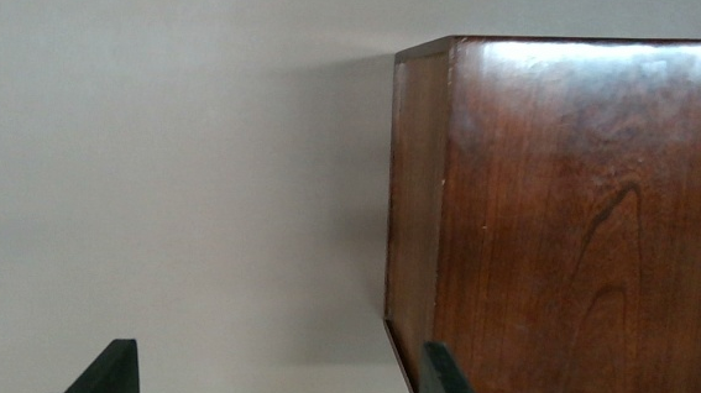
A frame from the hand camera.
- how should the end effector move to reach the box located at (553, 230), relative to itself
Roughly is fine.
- Approximately 212 millimeters right, 5 millimeters up and 231 millimeters forward.
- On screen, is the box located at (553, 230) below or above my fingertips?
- The box located at (553, 230) appears above the fingertips in the camera image.
